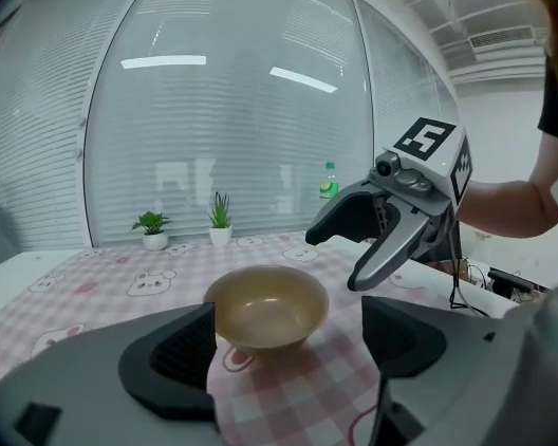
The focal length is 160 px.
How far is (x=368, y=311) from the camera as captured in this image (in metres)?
0.085

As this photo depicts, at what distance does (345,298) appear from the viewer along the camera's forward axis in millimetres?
206

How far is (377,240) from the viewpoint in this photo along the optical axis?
0.418 feet

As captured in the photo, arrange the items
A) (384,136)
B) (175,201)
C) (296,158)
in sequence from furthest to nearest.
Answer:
(384,136), (296,158), (175,201)

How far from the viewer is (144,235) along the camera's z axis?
0.334 m

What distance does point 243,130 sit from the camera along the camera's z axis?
1.459ft

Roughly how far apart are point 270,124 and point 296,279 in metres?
0.487

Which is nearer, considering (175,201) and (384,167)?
(384,167)

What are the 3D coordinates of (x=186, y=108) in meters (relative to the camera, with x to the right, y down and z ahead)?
(-0.274, -0.333, 0.370)

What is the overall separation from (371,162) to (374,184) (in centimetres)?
62.5

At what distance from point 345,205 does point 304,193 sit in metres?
0.389

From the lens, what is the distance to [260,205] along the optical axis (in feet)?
1.691

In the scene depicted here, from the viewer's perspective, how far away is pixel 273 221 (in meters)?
0.542

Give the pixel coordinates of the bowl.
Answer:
(266,309)

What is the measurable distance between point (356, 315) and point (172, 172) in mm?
531

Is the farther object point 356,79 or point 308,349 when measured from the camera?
point 356,79

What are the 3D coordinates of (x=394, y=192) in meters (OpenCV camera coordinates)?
(0.122, -0.032, 0.142)

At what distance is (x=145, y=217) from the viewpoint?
13.66 inches
